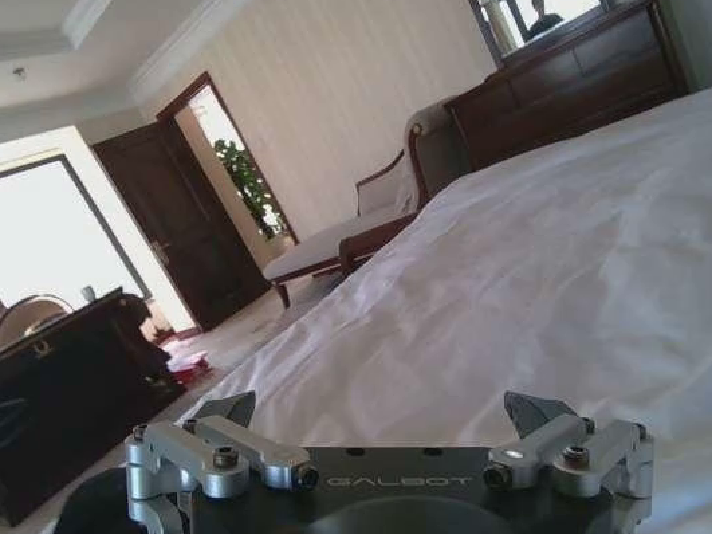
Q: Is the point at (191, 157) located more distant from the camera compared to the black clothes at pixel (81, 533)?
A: yep
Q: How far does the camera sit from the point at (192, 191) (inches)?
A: 206.9 in
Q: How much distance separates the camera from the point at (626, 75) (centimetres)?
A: 256.8 cm
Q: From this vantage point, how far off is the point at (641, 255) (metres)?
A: 0.554 m
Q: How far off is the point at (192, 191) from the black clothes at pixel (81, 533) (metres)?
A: 5.015 m
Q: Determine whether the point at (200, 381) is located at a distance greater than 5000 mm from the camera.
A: nope
